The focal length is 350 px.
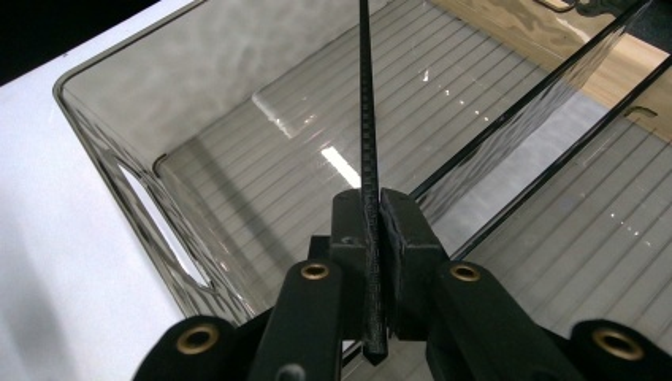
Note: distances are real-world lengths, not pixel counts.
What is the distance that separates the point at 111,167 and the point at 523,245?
0.203 m

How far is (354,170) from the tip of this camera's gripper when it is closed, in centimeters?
9.9

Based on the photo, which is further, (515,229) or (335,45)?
(335,45)

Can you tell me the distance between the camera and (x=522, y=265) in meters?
0.176

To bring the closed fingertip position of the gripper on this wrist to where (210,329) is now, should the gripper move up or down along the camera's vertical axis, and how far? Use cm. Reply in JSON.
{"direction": "down", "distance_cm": 1.7}

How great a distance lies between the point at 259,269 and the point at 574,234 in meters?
0.169

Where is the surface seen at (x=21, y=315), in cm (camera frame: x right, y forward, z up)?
(-17.5, 19.1, -6.9)

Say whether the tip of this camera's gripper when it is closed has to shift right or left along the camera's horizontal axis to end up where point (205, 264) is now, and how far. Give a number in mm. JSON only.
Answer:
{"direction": "left", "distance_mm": 74}

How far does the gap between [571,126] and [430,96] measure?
0.284 ft

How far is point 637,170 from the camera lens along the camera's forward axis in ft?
0.632

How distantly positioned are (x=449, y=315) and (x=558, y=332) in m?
0.139

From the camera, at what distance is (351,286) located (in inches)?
2.90

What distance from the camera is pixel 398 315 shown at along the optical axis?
0.075m

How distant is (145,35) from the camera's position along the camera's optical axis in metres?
0.171

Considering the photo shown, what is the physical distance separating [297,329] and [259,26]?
20.5 centimetres

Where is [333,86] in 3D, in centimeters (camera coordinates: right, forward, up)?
(-0.1, 24.0, 7.2)

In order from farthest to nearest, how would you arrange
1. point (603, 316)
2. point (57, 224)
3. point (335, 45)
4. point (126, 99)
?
point (335, 45) > point (57, 224) > point (126, 99) > point (603, 316)

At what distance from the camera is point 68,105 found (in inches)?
6.15

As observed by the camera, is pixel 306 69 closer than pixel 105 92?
No

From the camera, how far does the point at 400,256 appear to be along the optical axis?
7.3cm

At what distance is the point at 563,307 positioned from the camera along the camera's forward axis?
0.543ft

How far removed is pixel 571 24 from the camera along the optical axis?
0.209m

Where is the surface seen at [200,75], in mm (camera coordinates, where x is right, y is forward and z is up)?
(-82, 207, 69)

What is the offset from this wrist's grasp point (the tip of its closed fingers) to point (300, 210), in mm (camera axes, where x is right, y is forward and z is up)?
(-29, 90, -5)

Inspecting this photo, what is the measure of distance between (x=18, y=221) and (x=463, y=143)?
0.285 meters

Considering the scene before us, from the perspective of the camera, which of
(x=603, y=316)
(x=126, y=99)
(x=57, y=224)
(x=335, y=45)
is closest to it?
(x=603, y=316)

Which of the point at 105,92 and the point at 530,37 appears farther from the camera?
the point at 530,37
